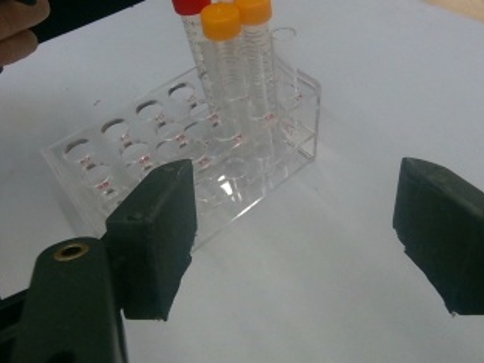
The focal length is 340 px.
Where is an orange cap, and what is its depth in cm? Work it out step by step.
Position in the image: (220, 17)
Opposite edges: (201, 22), (240, 22)
Apparent size = 240 - 201 = 39 px
Real size: about 2.0 cm
Distance from the camera = focal length * real size / apparent size = 340 * 2.0 / 39 = 17.4 cm
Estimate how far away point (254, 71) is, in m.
0.195
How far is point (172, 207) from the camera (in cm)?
8.3
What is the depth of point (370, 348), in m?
0.187
